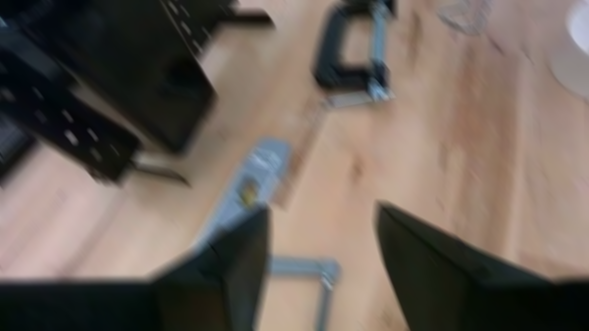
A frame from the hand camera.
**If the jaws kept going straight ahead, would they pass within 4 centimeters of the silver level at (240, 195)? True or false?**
false

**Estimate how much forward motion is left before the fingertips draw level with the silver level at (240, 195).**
approx. 14.8 centimeters

